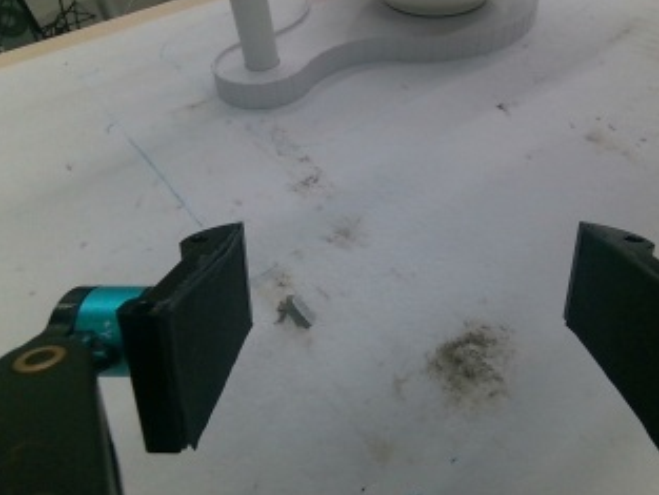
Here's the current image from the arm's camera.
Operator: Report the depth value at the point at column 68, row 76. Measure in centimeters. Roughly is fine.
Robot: 31 centimeters
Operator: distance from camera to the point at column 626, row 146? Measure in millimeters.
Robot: 219 millimeters
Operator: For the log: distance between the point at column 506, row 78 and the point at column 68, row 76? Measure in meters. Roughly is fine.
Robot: 0.28 meters
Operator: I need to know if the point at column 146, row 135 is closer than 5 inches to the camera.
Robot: nope
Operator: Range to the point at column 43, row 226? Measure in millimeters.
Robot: 218 millimeters
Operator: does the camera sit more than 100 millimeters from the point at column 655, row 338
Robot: nope
